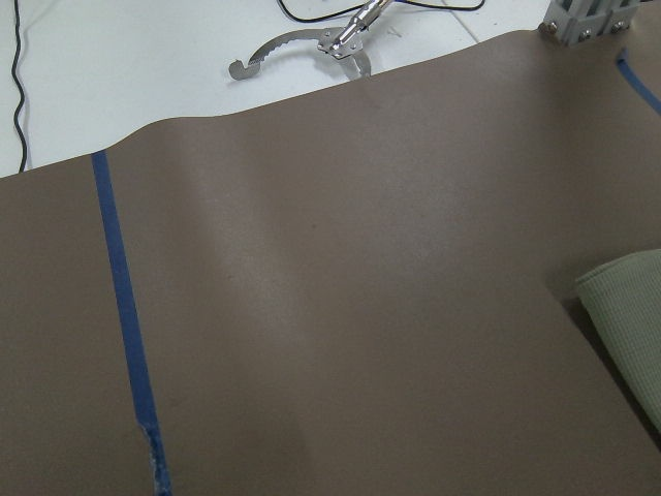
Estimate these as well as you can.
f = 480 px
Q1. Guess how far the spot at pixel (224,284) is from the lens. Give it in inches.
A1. It's roughly 11 inches from the lens.

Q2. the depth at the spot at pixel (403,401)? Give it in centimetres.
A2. The camera is 25 centimetres from the spot at pixel (403,401).

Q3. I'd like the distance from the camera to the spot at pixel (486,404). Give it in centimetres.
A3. It's roughly 25 centimetres from the lens.

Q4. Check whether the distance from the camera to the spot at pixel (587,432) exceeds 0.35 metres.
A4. no

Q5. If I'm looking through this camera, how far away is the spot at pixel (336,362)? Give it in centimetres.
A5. I'd say 26 centimetres.

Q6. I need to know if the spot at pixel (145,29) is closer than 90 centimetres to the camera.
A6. yes

